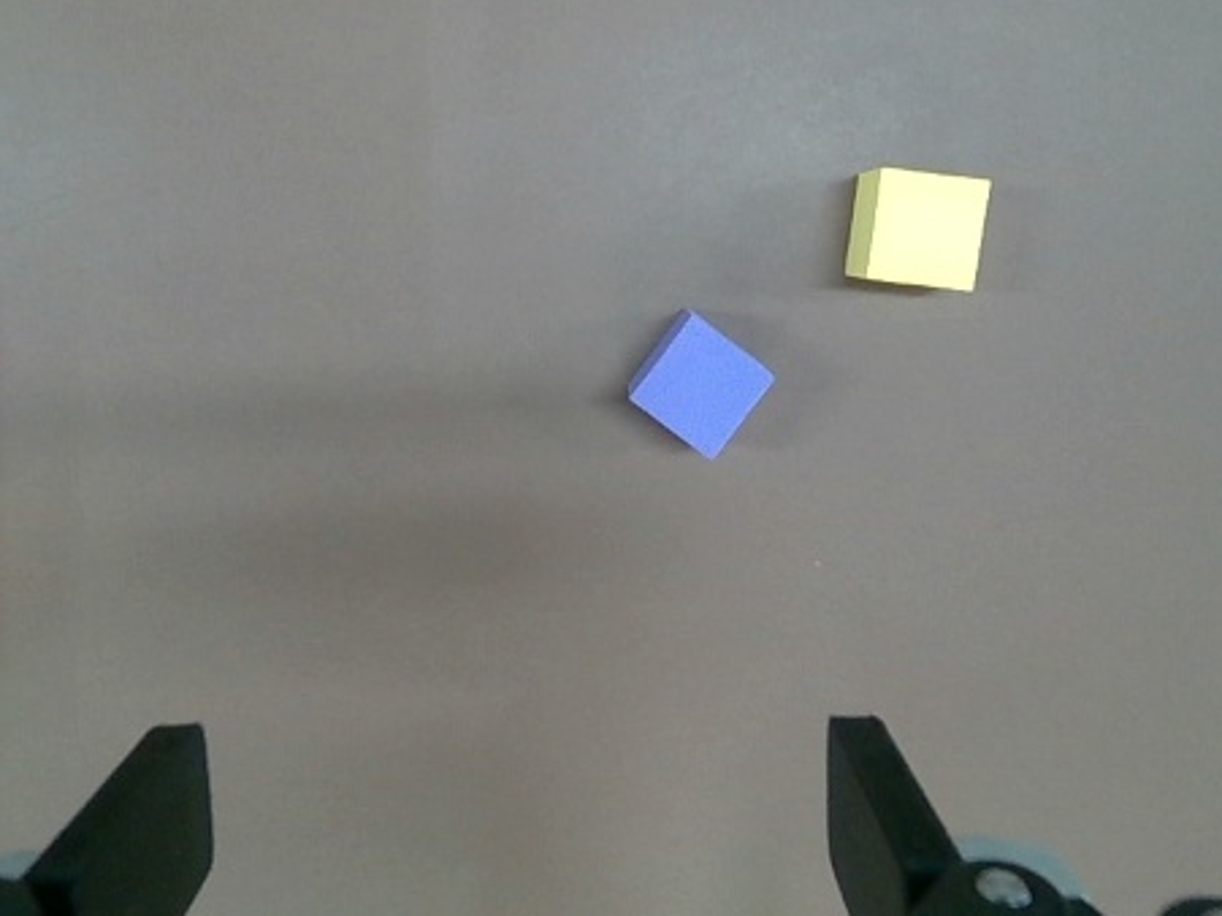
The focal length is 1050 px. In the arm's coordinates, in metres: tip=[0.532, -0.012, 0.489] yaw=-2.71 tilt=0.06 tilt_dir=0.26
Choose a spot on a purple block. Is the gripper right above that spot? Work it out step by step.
Purple block: at (700, 380)
Where the gripper would land: (610, 368)
Error right in the picture ≈ 0.053 m
Error up in the picture ≈ 0.000 m
Picture right, in the arm's axes = (cos(yaw), sin(yaw)) = (cos(-2.71), sin(-2.71)) = (-0.908, -0.418)
Picture up, in the arm's axes = (-sin(yaw), cos(yaw)) = (0.418, -0.908)
Move = error right * picture right + error up * picture up = 0.053 * (-0.908, -0.418) + 0.000 * (0.418, -0.908) = (-0.048, -0.022) m
Target = tip + move = (0.532, -0.012) + (-0.048, -0.022) = (0.484, -0.034) m
Length of the move = sqrt((-0.048)^2 + (-0.022)^2) = 0.053 m
Lined up (within 0.02 m)? 0.053 >= 0.02, so no
